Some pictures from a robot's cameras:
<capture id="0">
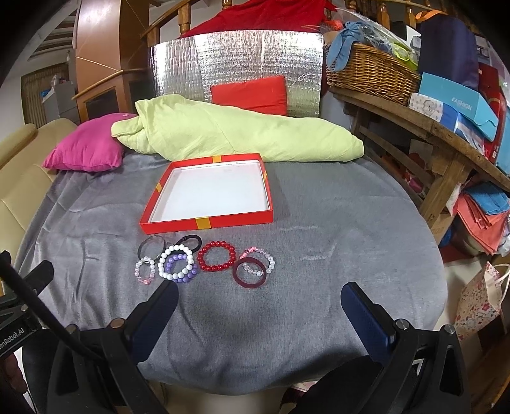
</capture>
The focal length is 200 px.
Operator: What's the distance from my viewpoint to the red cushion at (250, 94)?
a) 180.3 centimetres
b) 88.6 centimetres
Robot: b
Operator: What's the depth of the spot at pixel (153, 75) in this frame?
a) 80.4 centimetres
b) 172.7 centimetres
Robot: a
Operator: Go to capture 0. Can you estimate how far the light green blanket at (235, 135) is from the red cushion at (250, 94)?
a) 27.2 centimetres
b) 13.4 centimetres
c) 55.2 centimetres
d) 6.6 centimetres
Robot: c
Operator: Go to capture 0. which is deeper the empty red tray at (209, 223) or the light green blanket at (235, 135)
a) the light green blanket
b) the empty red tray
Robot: a
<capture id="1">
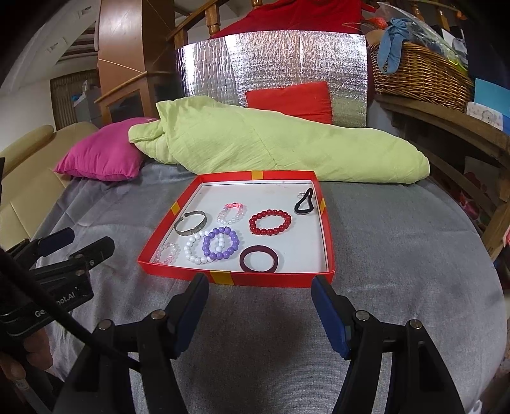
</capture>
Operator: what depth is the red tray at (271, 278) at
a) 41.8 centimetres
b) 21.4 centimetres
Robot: b
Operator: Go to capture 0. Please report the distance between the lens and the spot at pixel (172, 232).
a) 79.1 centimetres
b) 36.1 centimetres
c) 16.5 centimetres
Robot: b
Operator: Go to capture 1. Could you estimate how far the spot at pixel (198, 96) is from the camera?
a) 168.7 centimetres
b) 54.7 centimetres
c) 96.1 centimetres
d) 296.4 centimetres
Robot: b
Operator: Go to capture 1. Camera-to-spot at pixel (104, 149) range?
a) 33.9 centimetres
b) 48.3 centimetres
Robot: b
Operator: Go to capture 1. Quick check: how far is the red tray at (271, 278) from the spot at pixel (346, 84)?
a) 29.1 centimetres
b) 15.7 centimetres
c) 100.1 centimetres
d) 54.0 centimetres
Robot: c
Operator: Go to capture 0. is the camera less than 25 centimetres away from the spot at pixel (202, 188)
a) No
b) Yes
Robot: a
